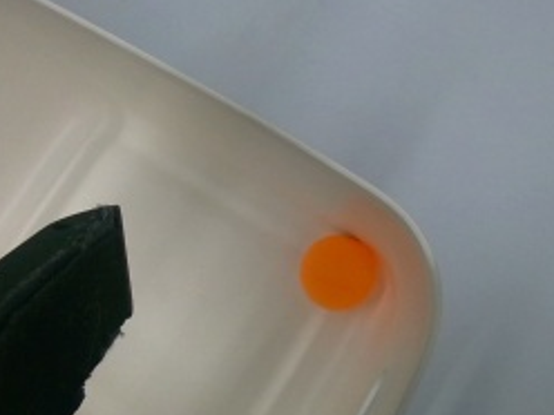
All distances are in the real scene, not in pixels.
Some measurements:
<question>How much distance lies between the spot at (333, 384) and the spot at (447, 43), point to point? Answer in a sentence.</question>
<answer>The distance of the spot at (333, 384) from the spot at (447, 43) is about 222 mm.</answer>
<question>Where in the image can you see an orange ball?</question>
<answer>(340, 271)</answer>
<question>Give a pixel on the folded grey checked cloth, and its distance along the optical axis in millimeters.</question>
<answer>No folded grey checked cloth in view, so I can't say.</answer>
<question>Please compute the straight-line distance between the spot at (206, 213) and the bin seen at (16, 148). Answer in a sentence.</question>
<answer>Going straight from the spot at (206, 213) to the bin seen at (16, 148) covers 119 mm.</answer>
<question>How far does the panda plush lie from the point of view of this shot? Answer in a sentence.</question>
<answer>This image doesn't seem to have a panda plush in it.</answer>
